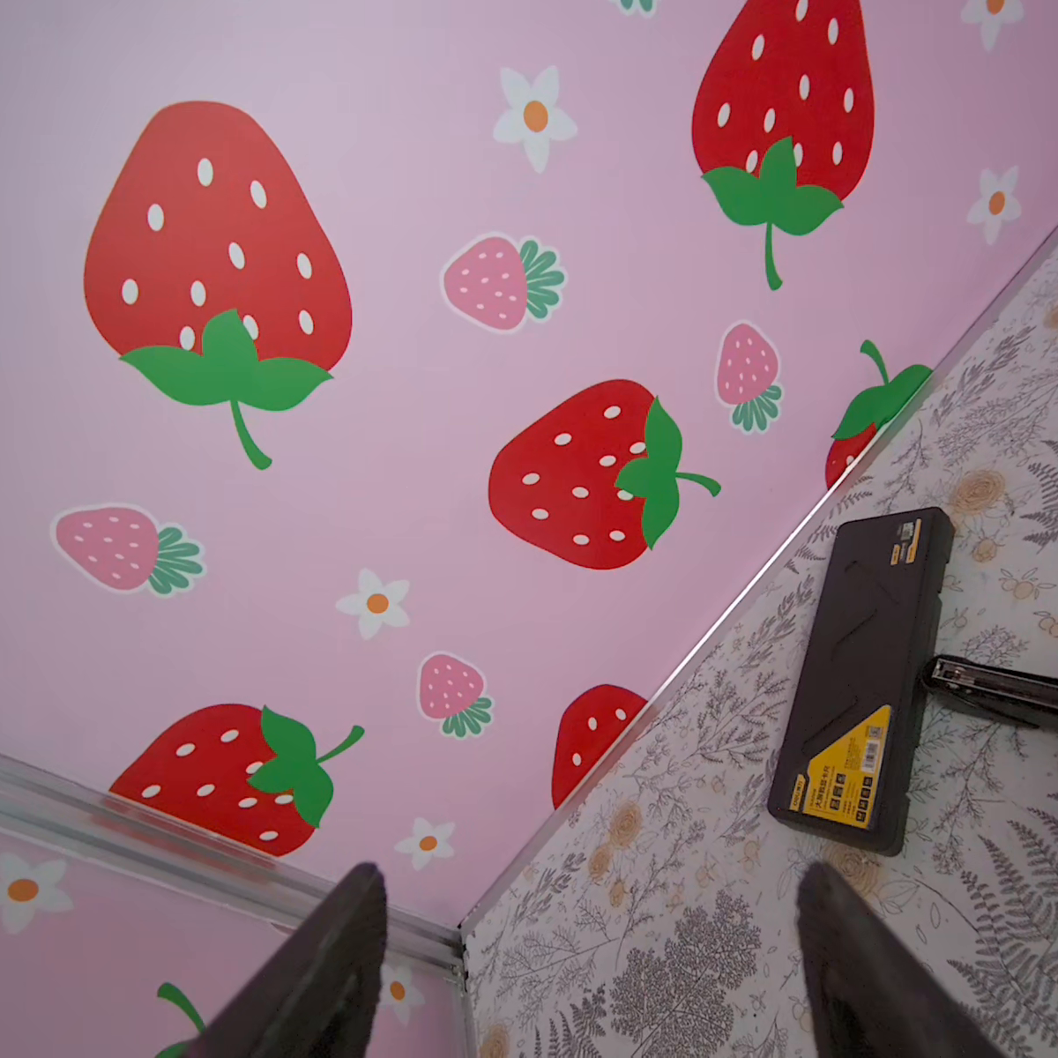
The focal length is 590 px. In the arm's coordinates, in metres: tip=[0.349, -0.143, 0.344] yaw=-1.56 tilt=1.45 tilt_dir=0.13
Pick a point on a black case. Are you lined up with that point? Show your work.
Black case: pixel (880, 600)
Going straight down, the gripper lands: below the picture
Error right in the picture ~ 0.016 m
Error up in the picture ~ 0.302 m
Picture right, in the arm's axes = (cos(yaw), sin(yaw)) = (cos(-1.56), sin(-1.56)) = (0.011, -1.000)
Picture up, in the arm's axes = (-sin(yaw), cos(yaw)) = (1.000, 0.011)
Move = error right * picture right + error up * picture up = 0.016 * (0.011, -1.000) + 0.302 * (1.000, 0.011) = (0.302, -0.013) m
Target = tip + move = (0.349, -0.143) + (0.302, -0.013) = (0.651, -0.156) m
Distance to move = sqrt(0.302**2 + (-0.013)**2) = 0.302 m
Lined up (within 0.02 m)? 0.302 >= 0.02, so no
